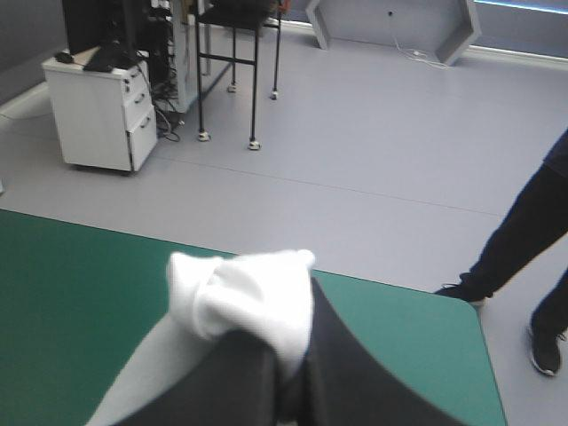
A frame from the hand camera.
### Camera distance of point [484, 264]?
178 cm.

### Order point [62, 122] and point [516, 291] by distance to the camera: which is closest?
Point [516, 291].

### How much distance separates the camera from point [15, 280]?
76 cm.

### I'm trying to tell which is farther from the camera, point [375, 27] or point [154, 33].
Point [375, 27].

